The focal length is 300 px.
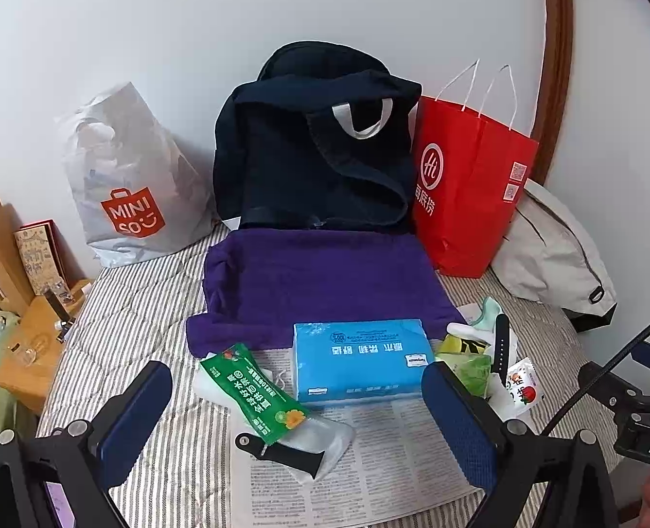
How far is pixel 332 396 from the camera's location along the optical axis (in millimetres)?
287

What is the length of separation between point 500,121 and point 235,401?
0.793 m

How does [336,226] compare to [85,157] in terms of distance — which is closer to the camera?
[85,157]

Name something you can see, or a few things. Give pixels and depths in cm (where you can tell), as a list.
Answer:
- red paper bag (468, 193): 41.2 cm
- newspaper (366, 470): 25.4 cm
- dark navy bag (317, 154)
- blue tissue pack (361, 359): 30.1 cm
- white Miniso bag (128, 184): 34.6 cm
- green packet (254, 393): 28.4 cm

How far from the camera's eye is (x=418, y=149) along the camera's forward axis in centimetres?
53.7

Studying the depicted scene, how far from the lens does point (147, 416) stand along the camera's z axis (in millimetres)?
76

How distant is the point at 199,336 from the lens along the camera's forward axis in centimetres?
33.6

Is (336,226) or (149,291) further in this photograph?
(336,226)

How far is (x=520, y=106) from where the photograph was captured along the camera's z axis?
21.99 inches

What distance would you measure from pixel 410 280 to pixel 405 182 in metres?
0.192

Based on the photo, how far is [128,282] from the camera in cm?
43.2

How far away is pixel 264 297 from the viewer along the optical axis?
1.415ft

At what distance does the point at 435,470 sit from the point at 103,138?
22.07 inches

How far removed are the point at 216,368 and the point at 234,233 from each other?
258 millimetres

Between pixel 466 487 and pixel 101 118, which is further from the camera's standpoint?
pixel 101 118

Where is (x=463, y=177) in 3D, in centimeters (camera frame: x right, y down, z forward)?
(21.2, -13.2, 40.9)

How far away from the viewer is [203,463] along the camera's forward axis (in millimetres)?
241

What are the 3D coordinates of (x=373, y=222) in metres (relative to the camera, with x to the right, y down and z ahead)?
(0.081, -0.070, 0.496)
